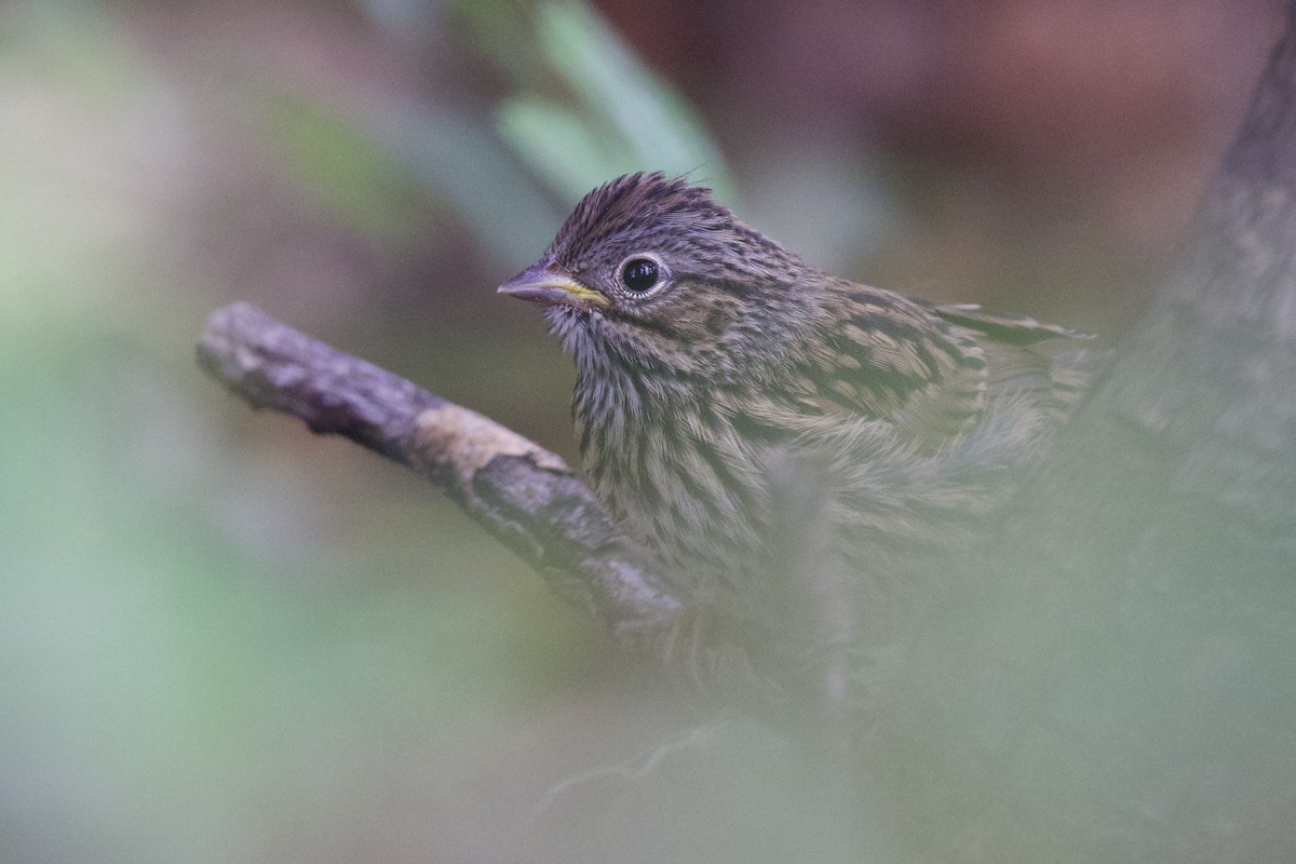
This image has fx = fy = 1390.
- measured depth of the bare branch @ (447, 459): 0.19 m
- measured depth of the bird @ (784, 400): 0.16 m
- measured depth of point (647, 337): 0.16 m
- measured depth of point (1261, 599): 0.11 m
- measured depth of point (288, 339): 0.19 m
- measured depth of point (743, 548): 0.16 m
